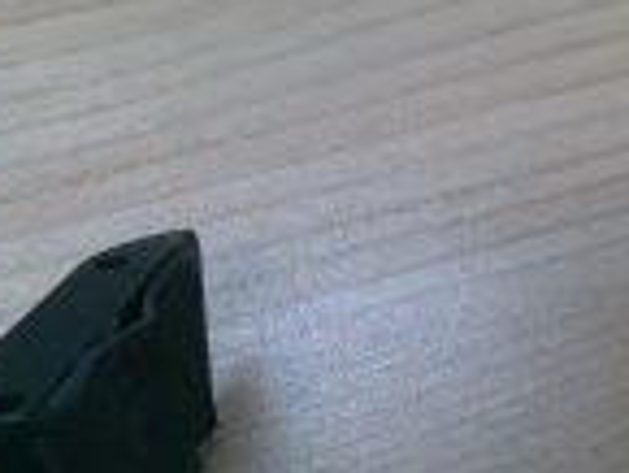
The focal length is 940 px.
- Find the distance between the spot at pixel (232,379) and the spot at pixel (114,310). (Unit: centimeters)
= 3.5
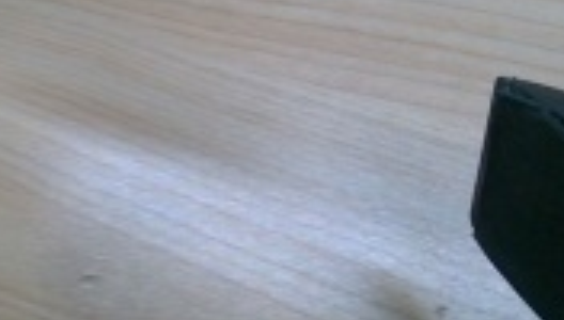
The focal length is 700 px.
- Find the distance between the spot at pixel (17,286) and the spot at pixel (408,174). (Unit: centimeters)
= 7.3
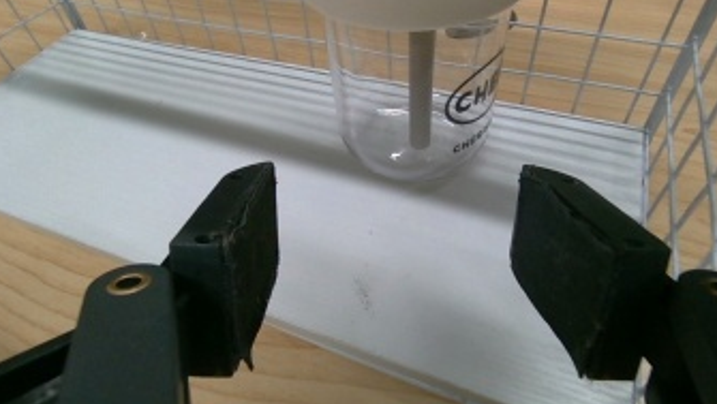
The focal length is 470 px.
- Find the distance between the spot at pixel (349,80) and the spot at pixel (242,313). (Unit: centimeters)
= 11.9
